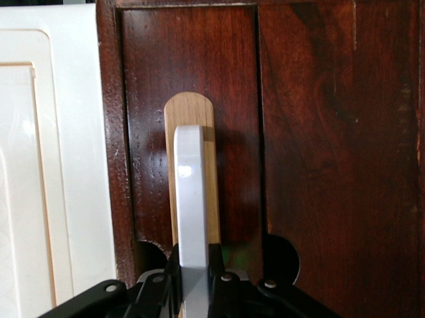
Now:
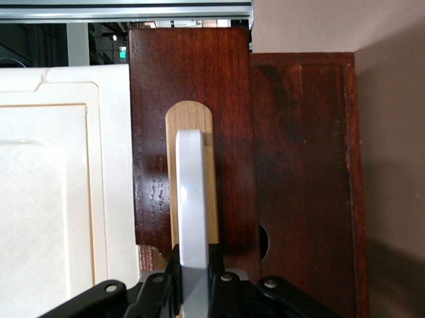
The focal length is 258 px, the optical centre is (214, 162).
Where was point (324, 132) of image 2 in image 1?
[386, 106]
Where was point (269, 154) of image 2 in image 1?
[304, 139]
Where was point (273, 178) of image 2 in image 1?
[308, 174]
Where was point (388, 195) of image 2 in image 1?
out of view
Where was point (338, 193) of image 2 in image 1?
[401, 196]
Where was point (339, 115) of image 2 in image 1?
[410, 80]
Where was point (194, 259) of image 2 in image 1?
moved
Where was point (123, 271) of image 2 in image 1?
hidden
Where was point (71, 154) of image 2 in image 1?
[14, 139]
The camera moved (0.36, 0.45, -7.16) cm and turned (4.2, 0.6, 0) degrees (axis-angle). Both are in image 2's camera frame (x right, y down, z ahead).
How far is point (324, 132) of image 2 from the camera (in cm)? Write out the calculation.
In image 1: (386, 106)
Lens distortion: small
Without the rotation = (386, 106) rotated by (-4.2, -0.6, 0) degrees = (380, 126)
Parallax in x = 380 - 324 = 56 px
Pixels from centre = 380 - 214 = 166 px
Depth = (focal length × move right - pixels from centre × move ahead) / parallax = (258 × 0.36 - 166 × (-7.16)) / 56 = (92.88 - (-1188.56)) / 56 = 1281.44 / 56 = 22.9 cm
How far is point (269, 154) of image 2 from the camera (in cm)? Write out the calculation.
In image 1: (304, 139)
Lens distortion: small
Without the rotation = (304, 139) rotated by (-4.2, -0.6, 0) degrees = (301, 158)
Parallax in x = 301 - 269 = 32 px
Pixels from centre = 301 - 214 = 87 px
Depth = (focal length × move right - pixels from centre × move ahead) / parallax = (258 × 0.36 - 87 × (-7.16)) / 32 = (92.88 - (-622.92)) / 32 = 715.8 / 32 = 22.4 cm
